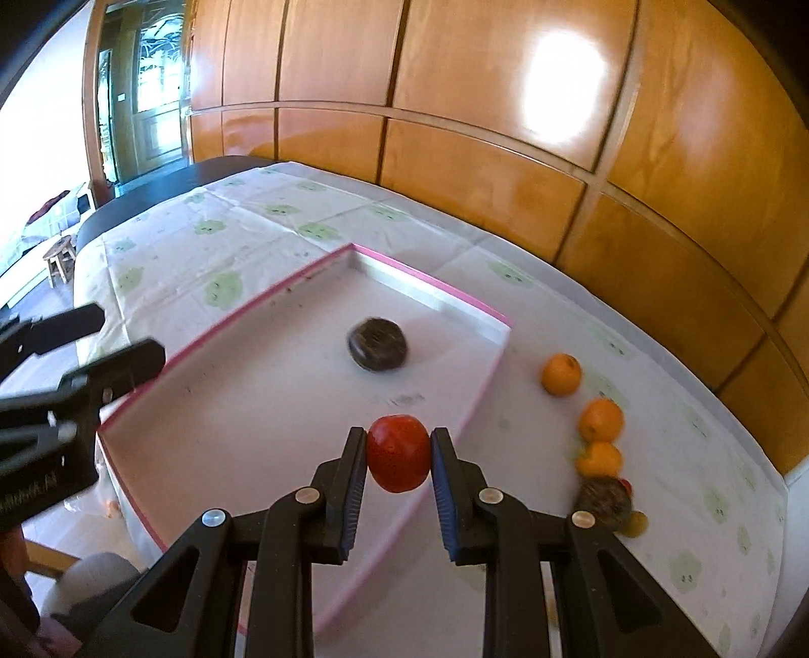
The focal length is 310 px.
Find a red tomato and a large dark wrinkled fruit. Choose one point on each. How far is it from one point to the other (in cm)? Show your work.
Red tomato: pixel (397, 448), depth: about 10.4 cm
Large dark wrinkled fruit: pixel (377, 345), depth: about 23.1 cm
Difference in the image plane: about 4.1 cm
Depth difference = 23.1 - 10.4 = 12.7 cm
Total distance = sqrt(difference in the image plane^2 + depth difference^2) = sqrt(4.1^2 + 12.7^2) = 13.3 cm
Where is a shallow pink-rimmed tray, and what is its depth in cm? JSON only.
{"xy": [240, 419], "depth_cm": 19.8}
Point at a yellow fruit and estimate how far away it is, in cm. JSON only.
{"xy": [560, 378], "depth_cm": 24.7}
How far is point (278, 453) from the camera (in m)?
0.187
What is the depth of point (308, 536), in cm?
6.0
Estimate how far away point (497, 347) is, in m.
0.278
